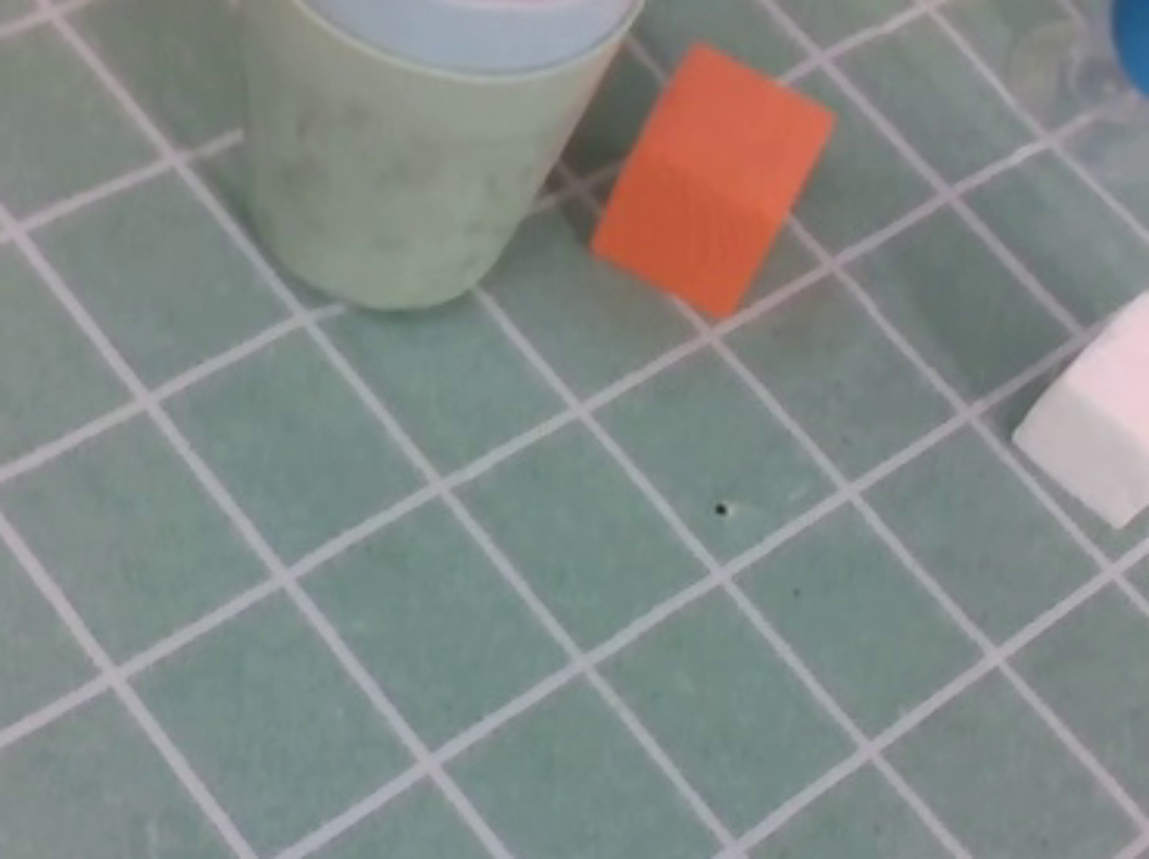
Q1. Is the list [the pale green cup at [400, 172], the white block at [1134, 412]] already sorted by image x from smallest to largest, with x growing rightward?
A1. Yes

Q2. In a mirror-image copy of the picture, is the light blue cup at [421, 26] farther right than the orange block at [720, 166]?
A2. Yes

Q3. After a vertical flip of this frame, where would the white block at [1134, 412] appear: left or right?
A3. Right

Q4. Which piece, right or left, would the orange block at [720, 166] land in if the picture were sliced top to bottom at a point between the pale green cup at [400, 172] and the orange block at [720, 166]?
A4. Right

